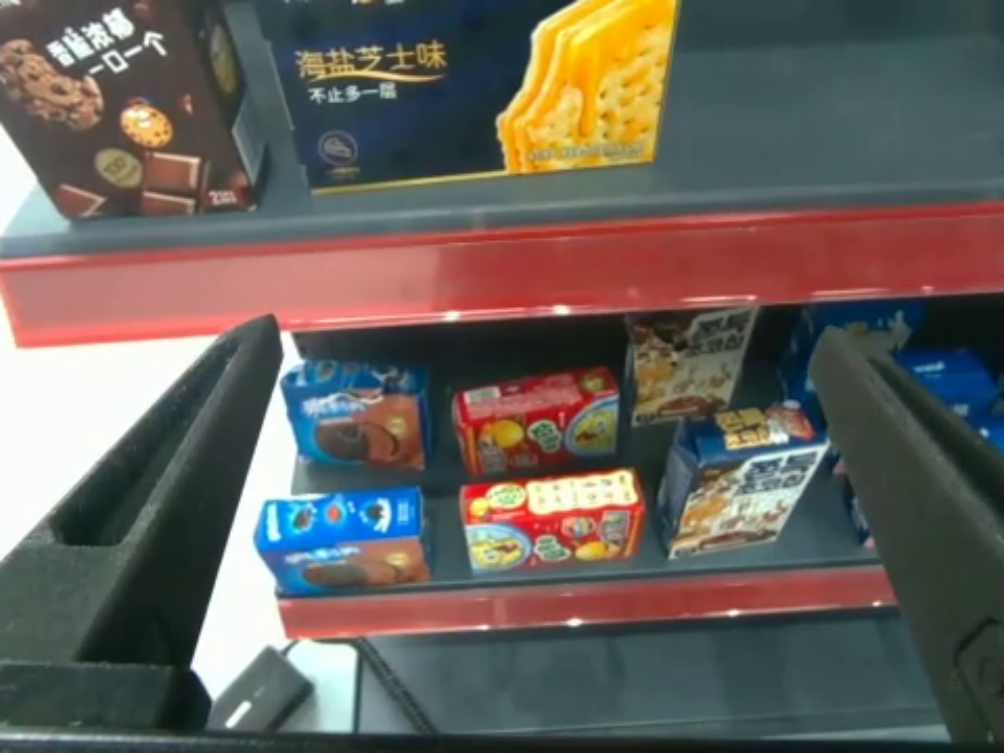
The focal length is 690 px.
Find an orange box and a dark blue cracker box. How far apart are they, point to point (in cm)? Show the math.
Orange box: pixel (559, 519), depth ≈ 53.5 cm
Dark blue cracker box: pixel (335, 540), depth ≈ 52.0 cm
Difference across the image ≈ 17.3 cm
Depth difference = 53.5 - 52.0 = 1.5 cm
Distance = sqrt(difference across the image^2 + depth difference^2) = sqrt(17.3^2 + 1.5^2) = 17.4 cm
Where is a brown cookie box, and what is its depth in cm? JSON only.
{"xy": [107, 80], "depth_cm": 24.3}
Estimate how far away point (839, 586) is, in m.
0.582
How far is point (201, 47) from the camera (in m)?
0.241
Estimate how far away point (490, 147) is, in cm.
28.7
